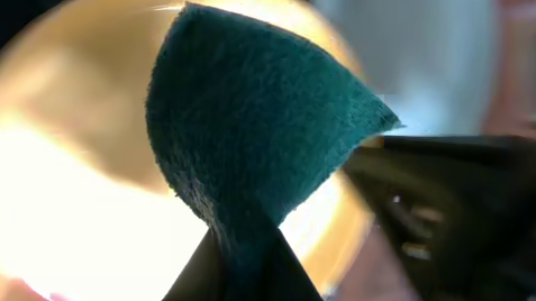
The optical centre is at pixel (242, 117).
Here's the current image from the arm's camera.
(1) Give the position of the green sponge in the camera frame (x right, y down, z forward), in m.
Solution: (0.004, -0.001, 0.083)
